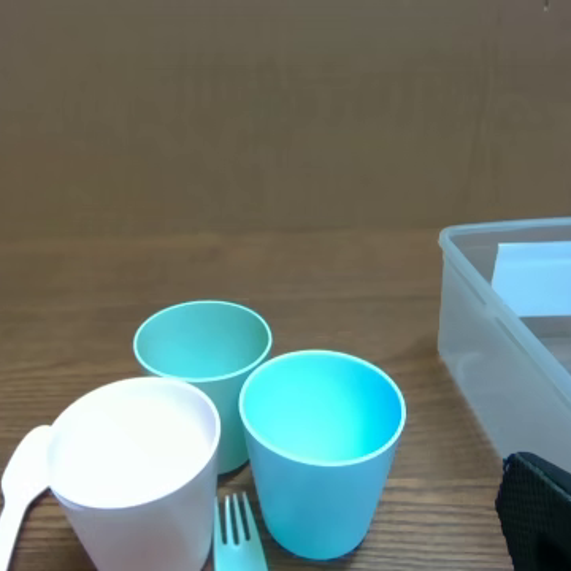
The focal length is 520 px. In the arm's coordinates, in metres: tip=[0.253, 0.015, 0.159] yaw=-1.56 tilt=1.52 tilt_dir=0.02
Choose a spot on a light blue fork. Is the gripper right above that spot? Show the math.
Light blue fork: at (243, 544)
Going straight down, the gripper lands: below the picture
Gap right in the picture ~ -0.007 m
Gap up in the picture ~ 0.098 m
Picture right, in the arm's axes = (cos(yaw), sin(yaw)) = (cos(-1.56), sin(-1.56)) = (0.011, -1.000)
Picture up, in the arm's axes = (-sin(yaw), cos(yaw)) = (1.000, 0.011)
Move = gap right * picture right + gap up * picture up = -0.007 * (0.011, -1.000) + 0.098 * (1.000, 0.011) = (0.098, 0.008) m
Goal = tip + move = (0.253, 0.015) + (0.098, 0.008) = (0.351, 0.023) m
Length of the move = sqrt(0.098**2 + 0.008**2) = 0.098 m
Lined up (within 0.02 m)? 0.098 >= 0.02, so no
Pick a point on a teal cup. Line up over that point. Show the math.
Teal cup: at (321, 403)
Going straight down, the gripper lands: below the picture
Gap right in the picture ~ 0.036 m
Gap up in the picture ~ 0.147 m
Picture right, in the arm's axes = (cos(yaw), sin(yaw)) = (cos(-1.56), sin(-1.56)) = (0.011, -1.000)
Picture up, in the arm's axes = (-sin(yaw), cos(yaw)) = (1.000, 0.011)
Move = gap right * picture right + gap up * picture up = 0.036 * (0.011, -1.000) + 0.147 * (1.000, 0.011) = (0.147, -0.034) m
Goal = tip + move = (0.253, 0.015) + (0.147, -0.034) = (0.400, -0.019) m
Length of the move = sqrt(0.147**2 + (-0.034)**2) = 0.151 m
Lined up to begin with (within 0.02 m)? 0.151 >= 0.02, so no
